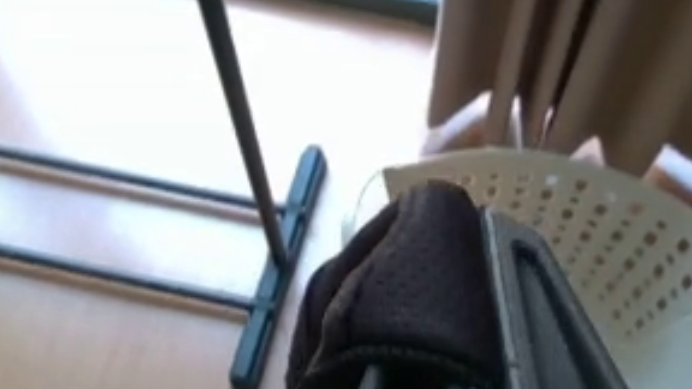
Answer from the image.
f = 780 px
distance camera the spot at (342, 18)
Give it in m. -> 1.402m from the camera.
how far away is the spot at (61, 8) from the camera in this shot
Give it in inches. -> Roughly 56.9in from the viewpoint.
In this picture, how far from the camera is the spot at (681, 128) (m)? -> Somewhere near 1.128m.
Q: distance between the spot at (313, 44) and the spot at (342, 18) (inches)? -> About 2.9in, straight-line.
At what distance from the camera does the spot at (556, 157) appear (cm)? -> I'd say 88.9cm.
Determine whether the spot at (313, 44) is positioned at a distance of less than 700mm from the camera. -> no
